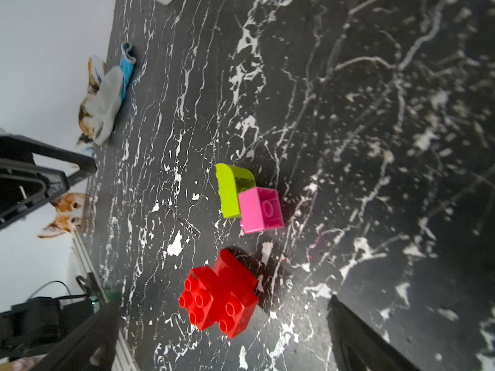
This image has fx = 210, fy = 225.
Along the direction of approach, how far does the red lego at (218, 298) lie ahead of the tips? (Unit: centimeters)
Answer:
4.7
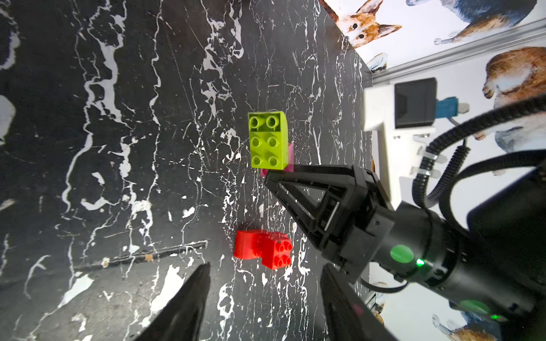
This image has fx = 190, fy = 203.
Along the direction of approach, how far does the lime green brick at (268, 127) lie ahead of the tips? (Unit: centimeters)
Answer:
9.3
